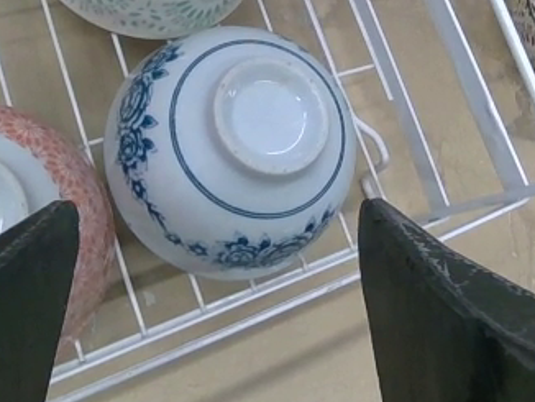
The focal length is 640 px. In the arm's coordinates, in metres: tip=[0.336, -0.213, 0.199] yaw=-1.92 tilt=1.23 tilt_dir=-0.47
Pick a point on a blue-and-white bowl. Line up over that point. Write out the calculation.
Blue-and-white bowl: at (232, 146)
Where the gripper would land: (115, 291)
Offset right in the picture ~ 0.027 m
Offset up in the picture ~ 0.044 m
Picture right, in the arm's axes = (cos(yaw), sin(yaw)) = (cos(-1.92), sin(-1.92)) = (-0.342, -0.940)
Picture up, in the arm's axes = (-sin(yaw), cos(yaw)) = (0.940, -0.342)
Move = offset right * picture right + offset up * picture up = 0.027 * (-0.342, -0.940) + 0.044 * (0.940, -0.342) = (0.032, -0.040) m
New position = tip + move = (0.336, -0.213) + (0.032, -0.040) = (0.368, -0.253) m
Length of the move = sqrt(0.032**2 + (-0.040)**2) = 0.051 m
Lined up already (within 0.02 m)? 0.051 >= 0.02, so no
